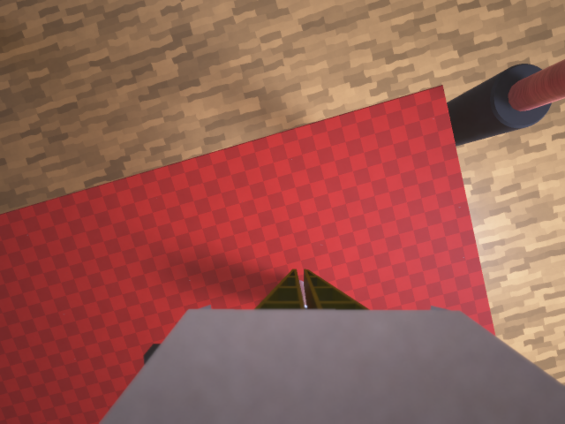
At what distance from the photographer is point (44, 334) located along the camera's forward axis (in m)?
0.384

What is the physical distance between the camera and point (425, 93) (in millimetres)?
340

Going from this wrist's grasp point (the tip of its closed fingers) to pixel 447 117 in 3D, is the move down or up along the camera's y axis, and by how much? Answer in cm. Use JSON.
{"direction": "up", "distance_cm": 19.0}

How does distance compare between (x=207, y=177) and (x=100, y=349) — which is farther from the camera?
(x=100, y=349)

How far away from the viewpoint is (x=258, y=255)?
14.40 inches

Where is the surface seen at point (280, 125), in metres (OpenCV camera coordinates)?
(-0.010, -0.403, 1.040)

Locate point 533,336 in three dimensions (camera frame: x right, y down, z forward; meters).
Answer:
(1.257, 0.625, 1.112)

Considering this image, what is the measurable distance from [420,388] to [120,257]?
446 mm

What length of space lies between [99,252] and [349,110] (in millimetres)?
1048

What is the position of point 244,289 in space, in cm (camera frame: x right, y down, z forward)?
(-6.3, 12.9, 37.1)

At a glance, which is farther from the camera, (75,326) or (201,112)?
(201,112)

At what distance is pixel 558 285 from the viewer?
1087 mm

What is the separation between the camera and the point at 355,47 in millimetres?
1005

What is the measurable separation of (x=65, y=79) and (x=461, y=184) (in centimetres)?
157.1

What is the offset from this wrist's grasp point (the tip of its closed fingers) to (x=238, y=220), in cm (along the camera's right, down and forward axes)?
(-8.3, -3.0, 21.1)

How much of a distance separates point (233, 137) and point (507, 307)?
5.179 feet

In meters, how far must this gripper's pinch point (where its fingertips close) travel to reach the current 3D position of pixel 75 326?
0.460

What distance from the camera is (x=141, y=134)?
41.47 inches

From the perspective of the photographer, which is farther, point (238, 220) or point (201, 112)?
point (201, 112)

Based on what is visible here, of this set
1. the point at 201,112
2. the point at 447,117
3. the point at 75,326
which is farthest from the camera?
the point at 201,112

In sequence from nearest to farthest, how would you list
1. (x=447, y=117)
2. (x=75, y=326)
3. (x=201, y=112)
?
(x=447, y=117), (x=75, y=326), (x=201, y=112)

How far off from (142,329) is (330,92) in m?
1.091

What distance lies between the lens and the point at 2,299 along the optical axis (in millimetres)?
379

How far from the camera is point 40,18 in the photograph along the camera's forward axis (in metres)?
1.014

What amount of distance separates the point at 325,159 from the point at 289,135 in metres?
0.068

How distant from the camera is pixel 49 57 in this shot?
1029 millimetres
